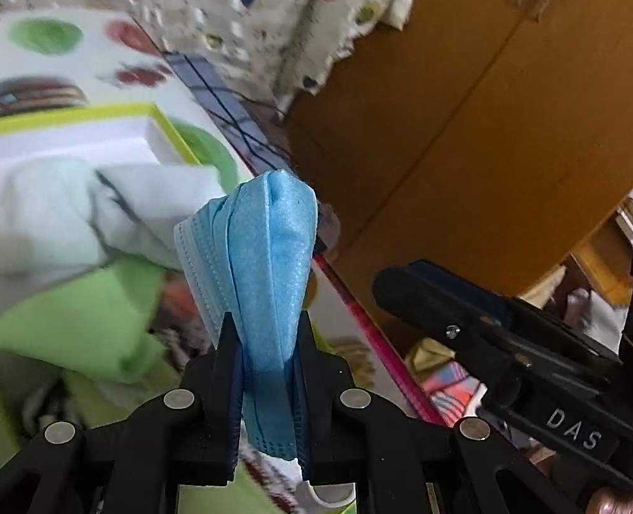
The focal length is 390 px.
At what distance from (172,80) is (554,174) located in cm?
72.4

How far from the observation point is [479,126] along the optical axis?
0.76 meters

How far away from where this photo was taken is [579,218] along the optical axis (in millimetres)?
673

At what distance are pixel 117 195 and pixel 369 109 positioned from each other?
2.788ft

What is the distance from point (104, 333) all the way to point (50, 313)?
0.074 feet

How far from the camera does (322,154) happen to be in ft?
3.43

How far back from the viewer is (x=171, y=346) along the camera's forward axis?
0.514ft

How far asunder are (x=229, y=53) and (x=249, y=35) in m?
0.06

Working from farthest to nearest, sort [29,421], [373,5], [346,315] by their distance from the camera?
[373,5], [346,315], [29,421]

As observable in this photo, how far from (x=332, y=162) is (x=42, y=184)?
93.1 cm

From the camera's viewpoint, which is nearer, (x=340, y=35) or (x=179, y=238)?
(x=179, y=238)

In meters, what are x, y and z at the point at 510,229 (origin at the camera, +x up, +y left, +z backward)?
(0.051, -0.431, -0.781)

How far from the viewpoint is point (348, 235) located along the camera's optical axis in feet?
3.57

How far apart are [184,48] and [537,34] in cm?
72.7

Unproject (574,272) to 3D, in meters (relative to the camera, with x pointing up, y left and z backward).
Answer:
(-0.064, -0.792, -0.997)

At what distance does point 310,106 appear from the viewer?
1011 millimetres

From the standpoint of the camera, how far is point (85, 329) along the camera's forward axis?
0.396 ft

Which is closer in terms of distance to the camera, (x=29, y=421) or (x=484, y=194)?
(x=29, y=421)

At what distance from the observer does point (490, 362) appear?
11.6 centimetres

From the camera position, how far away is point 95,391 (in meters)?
0.12

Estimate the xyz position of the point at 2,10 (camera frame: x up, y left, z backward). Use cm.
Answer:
(35.4, 44.5, -33.4)

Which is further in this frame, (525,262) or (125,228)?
(525,262)

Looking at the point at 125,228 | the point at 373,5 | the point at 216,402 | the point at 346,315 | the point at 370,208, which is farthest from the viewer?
the point at 370,208
